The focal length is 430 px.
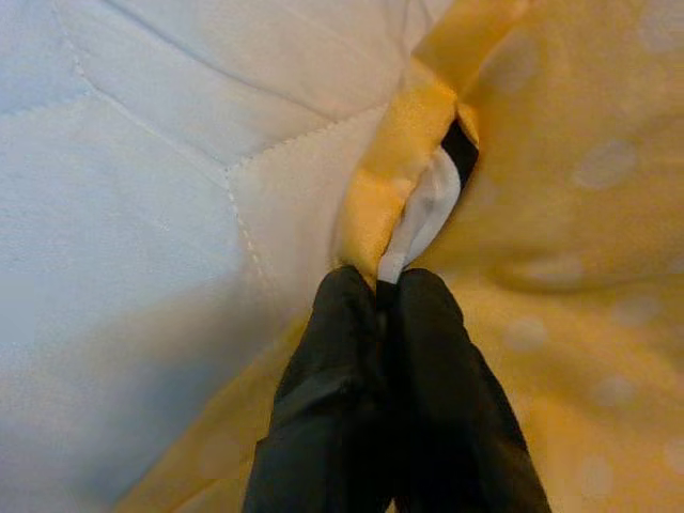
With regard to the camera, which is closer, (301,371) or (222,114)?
(301,371)

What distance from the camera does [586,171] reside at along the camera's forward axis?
0.091 meters

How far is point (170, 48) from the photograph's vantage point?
0.307 ft

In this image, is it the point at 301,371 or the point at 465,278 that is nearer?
the point at 301,371

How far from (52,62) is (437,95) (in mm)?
80

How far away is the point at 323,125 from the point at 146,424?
7.6 centimetres

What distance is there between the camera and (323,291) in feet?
0.268

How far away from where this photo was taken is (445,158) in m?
0.094

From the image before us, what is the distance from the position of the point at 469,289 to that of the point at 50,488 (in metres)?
0.095

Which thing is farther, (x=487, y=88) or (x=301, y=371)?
(x=487, y=88)

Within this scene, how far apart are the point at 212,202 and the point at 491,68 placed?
0.067 m

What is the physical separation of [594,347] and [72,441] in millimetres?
114

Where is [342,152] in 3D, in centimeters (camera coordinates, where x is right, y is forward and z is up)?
(0.0, 10.2, 2.4)

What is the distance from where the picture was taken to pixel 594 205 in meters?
0.093

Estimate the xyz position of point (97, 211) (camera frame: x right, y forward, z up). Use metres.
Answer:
(-0.050, 0.089, 0.009)

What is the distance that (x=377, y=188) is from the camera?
9.4 cm

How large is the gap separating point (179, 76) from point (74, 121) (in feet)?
0.076

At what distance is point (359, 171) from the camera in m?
0.098

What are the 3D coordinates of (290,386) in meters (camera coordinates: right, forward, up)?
(-0.008, 0.066, -0.020)

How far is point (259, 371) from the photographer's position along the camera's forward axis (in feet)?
0.316

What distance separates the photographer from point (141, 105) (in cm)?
9.3
